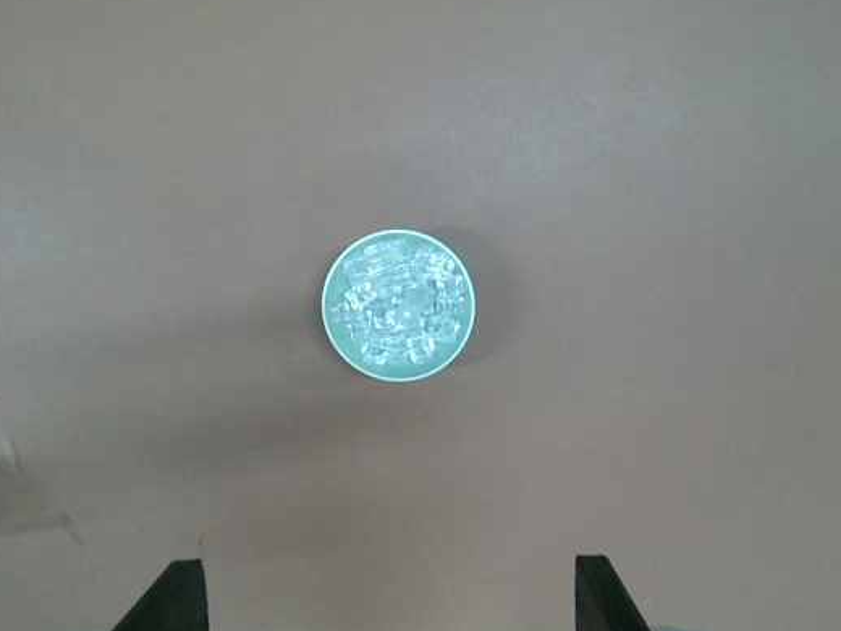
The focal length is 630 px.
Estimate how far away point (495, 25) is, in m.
0.554
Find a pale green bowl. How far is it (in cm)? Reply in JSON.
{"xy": [398, 369], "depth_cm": 57.3}
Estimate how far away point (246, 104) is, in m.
0.567
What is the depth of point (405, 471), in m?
0.637
